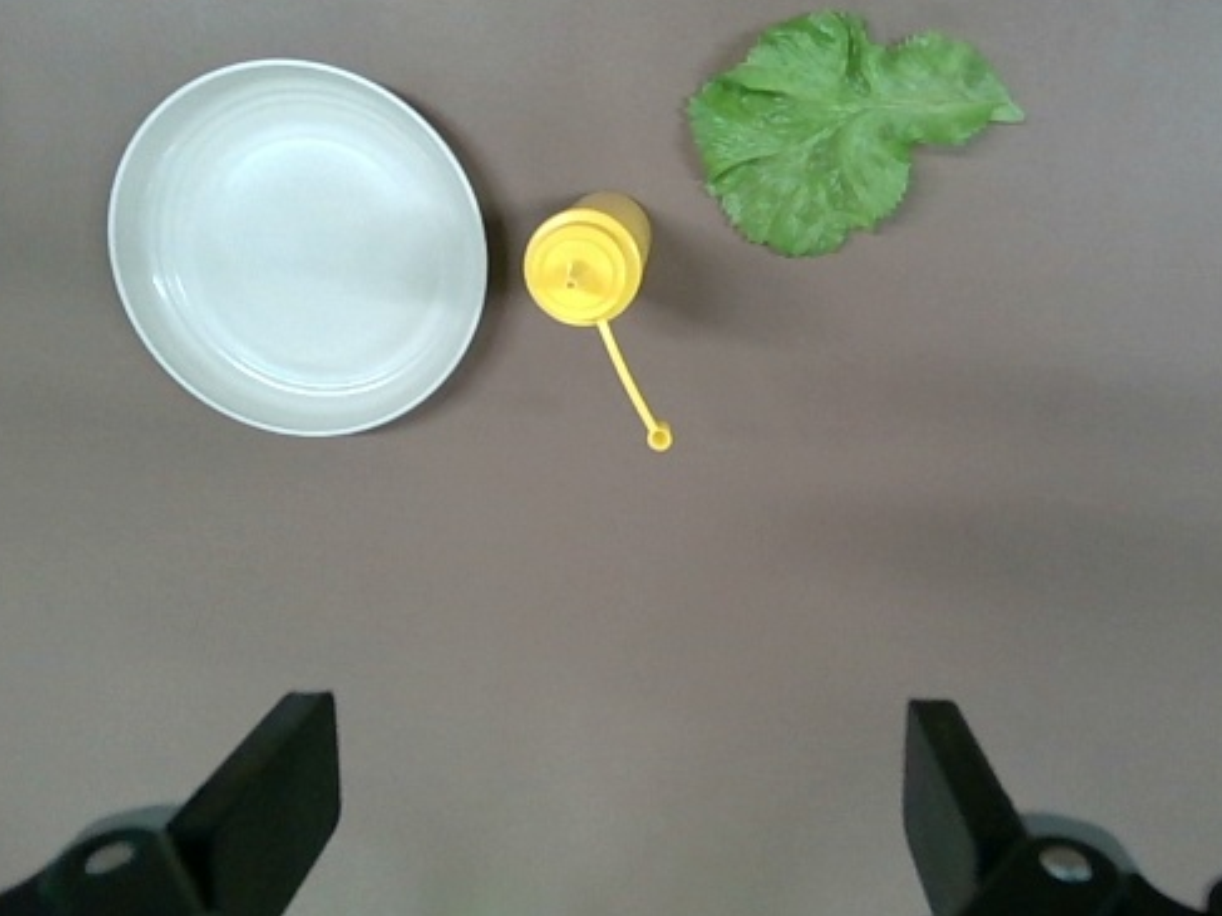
Does the leaf stretch wider than 7.8 centimetres? True or false?
=> True
